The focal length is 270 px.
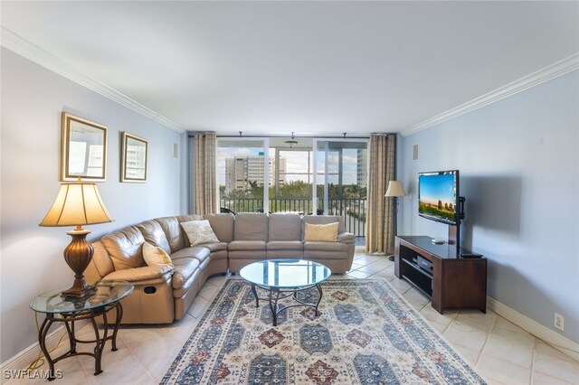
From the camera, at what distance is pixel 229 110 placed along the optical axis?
381cm

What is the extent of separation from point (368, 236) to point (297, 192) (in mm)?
1755

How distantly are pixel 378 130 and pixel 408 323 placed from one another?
351 centimetres

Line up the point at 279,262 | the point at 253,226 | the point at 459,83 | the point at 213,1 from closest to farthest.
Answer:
1. the point at 213,1
2. the point at 459,83
3. the point at 279,262
4. the point at 253,226

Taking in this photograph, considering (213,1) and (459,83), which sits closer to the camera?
(213,1)

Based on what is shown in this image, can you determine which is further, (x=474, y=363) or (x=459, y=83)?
(x=459, y=83)

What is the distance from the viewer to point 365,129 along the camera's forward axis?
5.07 meters

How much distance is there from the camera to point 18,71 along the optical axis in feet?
6.62

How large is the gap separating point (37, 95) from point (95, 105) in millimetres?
698

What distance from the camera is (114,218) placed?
3.18m

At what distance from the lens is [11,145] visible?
1969 mm

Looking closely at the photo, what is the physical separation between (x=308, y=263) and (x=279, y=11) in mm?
2714

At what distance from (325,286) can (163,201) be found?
2.95 metres

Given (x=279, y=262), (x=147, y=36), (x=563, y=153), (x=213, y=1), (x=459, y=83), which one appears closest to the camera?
(x=213, y=1)

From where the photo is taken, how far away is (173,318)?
2.72m

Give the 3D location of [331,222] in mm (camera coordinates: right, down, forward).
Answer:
(721, 519, 4703)

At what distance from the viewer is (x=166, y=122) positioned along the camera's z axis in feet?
15.0

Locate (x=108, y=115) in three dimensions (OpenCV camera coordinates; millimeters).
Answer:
(-2038, -869, 3084)

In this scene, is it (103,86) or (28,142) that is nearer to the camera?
(28,142)

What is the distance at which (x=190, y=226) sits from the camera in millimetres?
4195

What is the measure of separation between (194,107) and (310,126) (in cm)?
198

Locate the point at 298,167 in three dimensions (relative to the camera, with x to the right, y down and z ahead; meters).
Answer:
(0.21, -0.54, 5.93)

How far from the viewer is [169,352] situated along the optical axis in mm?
2258
